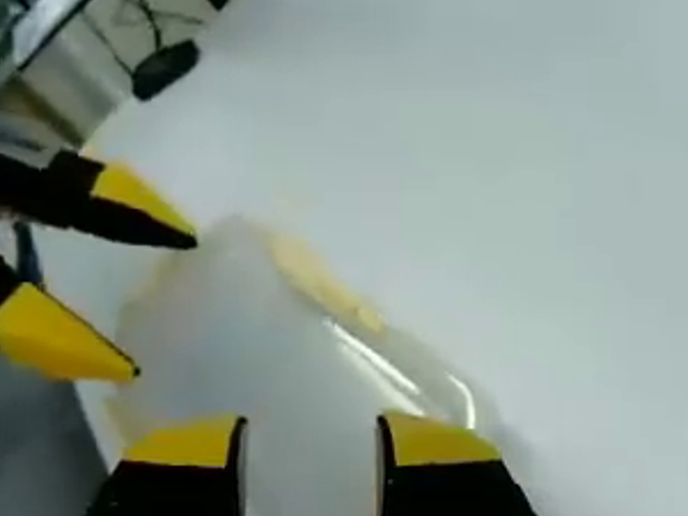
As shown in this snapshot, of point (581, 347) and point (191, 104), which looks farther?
point (191, 104)

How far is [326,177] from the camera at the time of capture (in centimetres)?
33.6

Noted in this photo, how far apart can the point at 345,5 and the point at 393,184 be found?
26.3 centimetres

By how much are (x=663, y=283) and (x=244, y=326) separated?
241mm

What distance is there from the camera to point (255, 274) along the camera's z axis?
1.045ft

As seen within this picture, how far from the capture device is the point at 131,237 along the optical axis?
0.614ft

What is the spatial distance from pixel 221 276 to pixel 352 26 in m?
0.271

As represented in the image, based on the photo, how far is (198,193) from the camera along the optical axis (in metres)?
0.390

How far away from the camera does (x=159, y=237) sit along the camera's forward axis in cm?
18.9

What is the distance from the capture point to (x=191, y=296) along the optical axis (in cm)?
33.2

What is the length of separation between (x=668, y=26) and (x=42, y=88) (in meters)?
2.151

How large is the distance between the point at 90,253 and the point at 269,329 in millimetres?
238

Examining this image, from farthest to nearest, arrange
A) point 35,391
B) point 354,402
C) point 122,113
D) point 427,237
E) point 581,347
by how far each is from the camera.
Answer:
point 122,113 > point 35,391 > point 427,237 > point 354,402 > point 581,347

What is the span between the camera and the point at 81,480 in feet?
0.932

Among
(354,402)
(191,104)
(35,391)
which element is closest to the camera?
(354,402)

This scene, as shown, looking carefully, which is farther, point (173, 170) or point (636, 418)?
point (173, 170)

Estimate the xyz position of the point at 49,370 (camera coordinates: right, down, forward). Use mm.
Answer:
(-96, 41, 137)

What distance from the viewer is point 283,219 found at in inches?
13.13

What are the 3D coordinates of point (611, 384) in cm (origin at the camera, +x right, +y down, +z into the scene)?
(12.3, 6.2, 19.5)

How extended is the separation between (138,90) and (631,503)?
1.990 feet

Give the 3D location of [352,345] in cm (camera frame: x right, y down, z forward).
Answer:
(0.5, 4.8, 26.3)

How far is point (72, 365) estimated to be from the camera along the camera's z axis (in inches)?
5.45

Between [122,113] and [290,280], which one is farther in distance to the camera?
[122,113]
